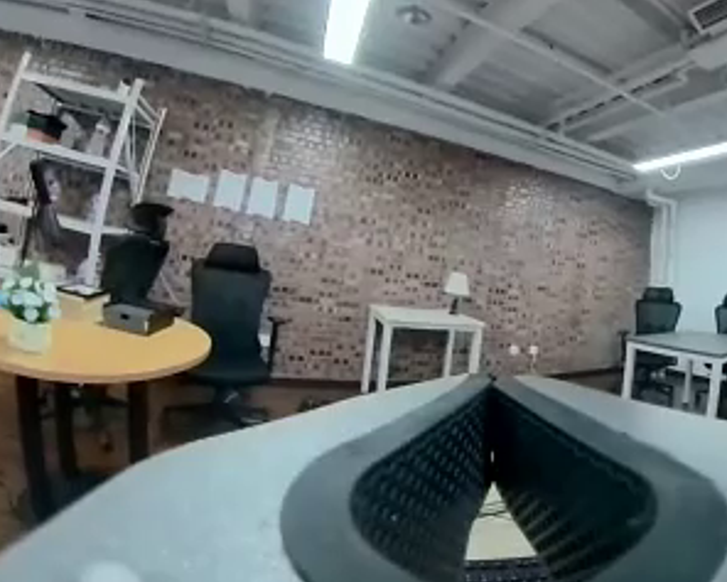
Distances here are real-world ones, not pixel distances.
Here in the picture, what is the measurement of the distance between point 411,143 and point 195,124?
1848 mm

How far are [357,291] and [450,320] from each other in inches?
32.61

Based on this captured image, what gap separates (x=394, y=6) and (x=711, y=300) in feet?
15.105

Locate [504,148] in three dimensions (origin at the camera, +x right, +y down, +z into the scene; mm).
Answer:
(1376, -1413, 3298)

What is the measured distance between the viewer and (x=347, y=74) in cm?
257.1

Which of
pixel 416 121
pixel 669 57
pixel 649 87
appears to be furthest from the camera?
pixel 416 121

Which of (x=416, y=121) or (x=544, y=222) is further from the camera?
(x=544, y=222)

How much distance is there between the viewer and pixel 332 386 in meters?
3.312

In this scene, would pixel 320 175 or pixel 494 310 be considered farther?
pixel 494 310

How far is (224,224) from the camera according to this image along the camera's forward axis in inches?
117.24

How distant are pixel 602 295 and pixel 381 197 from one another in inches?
114.46

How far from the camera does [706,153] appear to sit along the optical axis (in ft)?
6.587

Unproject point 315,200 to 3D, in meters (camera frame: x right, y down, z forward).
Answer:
(-0.416, -0.736, 3.090)

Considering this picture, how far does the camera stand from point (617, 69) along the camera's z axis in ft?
6.881

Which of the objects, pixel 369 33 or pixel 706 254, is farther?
pixel 706 254

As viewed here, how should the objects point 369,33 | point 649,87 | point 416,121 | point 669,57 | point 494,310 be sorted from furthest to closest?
point 494,310 > point 416,121 > point 369,33 > point 649,87 > point 669,57

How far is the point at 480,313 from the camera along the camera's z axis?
351.7 centimetres

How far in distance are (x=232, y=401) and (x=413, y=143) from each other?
8.385 ft

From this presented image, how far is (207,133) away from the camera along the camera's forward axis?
285.0 cm

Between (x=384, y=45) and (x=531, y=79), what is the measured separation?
1.347 meters

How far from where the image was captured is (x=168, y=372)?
1.175 metres

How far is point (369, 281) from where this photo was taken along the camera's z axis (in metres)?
3.266

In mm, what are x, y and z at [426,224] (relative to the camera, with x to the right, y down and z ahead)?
(553, -594, 3300)
